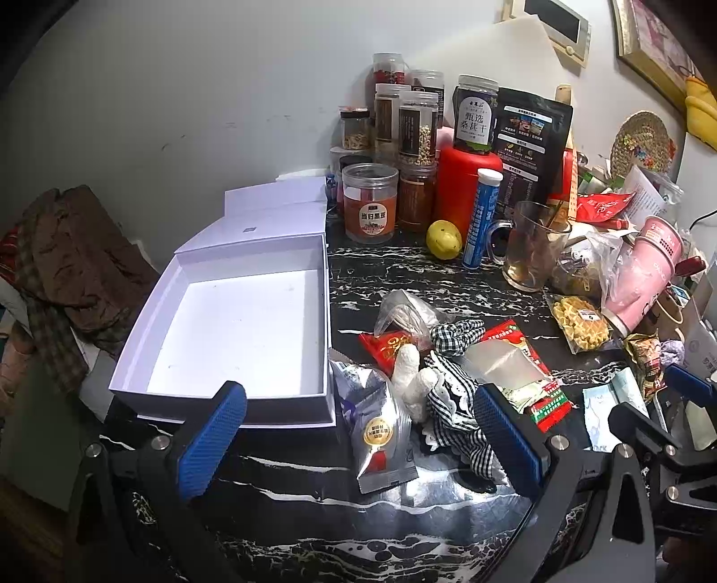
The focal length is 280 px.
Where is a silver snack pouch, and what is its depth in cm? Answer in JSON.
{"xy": [377, 419], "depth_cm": 18.5}
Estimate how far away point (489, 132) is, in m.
0.298
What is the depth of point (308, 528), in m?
0.159
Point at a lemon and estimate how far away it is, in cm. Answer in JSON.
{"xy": [444, 241], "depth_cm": 36.3}
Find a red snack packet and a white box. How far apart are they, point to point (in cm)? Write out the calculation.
Red snack packet: at (382, 347), depth ≈ 25.0 cm
White box: at (237, 308), depth ≈ 32.6 cm
Offset across the image ≈ 17.7 cm
Depth offset = 32.6 - 25.0 = 7.6 cm
Distance = √(offset across the image² + depth offset²) = √(17.7² + 7.6²) = 19.3 cm
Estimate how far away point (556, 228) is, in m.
0.313
